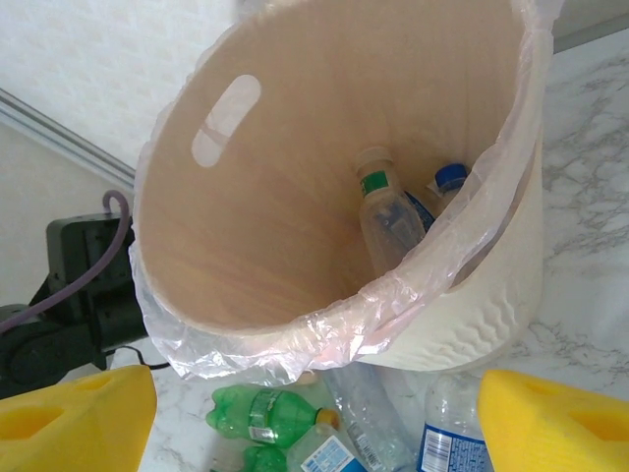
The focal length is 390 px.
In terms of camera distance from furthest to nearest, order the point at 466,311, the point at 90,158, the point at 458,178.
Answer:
the point at 90,158 > the point at 458,178 > the point at 466,311

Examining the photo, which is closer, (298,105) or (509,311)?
(509,311)

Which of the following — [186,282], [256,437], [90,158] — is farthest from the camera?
[90,158]

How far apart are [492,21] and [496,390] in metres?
0.205

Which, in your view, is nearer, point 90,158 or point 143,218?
point 143,218

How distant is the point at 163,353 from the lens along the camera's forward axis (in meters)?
0.208

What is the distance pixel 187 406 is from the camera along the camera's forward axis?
573 millimetres

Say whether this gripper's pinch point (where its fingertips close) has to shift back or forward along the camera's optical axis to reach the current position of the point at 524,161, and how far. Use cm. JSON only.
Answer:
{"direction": "forward", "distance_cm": 5.6}

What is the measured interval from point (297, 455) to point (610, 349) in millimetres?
295

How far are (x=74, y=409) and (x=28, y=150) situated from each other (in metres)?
0.851

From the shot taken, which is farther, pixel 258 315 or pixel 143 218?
pixel 258 315

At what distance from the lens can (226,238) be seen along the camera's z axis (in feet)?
1.106

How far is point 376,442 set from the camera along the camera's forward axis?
1.191 ft

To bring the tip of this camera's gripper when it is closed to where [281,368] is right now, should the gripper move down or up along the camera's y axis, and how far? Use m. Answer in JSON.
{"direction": "down", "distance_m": 0.023}

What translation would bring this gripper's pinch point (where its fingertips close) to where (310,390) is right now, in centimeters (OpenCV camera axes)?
(-0.6, 14.4, 36.4)

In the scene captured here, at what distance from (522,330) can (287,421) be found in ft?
0.856

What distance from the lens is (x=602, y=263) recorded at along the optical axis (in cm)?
36.6

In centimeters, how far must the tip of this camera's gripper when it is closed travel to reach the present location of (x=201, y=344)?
10.9

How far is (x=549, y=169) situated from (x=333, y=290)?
0.278m

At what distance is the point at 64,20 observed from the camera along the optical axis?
53.2 centimetres

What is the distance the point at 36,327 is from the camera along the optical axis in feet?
0.967

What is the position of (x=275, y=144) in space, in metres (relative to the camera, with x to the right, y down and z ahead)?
(-0.037, -0.092, 0.373)

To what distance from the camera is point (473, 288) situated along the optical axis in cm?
19.5

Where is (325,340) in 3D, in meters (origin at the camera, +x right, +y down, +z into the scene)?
(0.005, 0.042, 0.159)

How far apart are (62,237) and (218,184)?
133 mm

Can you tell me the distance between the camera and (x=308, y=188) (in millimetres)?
421

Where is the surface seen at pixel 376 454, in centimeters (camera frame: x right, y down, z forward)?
(5.8, 20.1, 35.7)
